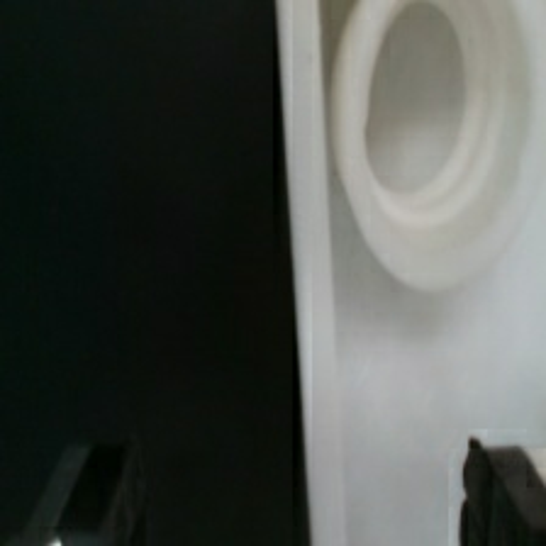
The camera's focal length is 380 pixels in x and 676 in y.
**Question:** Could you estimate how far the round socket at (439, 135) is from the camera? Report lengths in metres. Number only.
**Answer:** 0.084

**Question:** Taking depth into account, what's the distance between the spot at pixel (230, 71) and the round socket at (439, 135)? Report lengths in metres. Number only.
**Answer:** 0.047

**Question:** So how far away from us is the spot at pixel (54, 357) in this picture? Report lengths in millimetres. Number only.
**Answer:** 102

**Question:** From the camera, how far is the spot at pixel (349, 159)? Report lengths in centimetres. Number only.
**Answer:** 6.4

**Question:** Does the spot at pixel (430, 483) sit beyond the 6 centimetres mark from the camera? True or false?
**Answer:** true

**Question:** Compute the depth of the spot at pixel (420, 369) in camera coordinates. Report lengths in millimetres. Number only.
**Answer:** 94

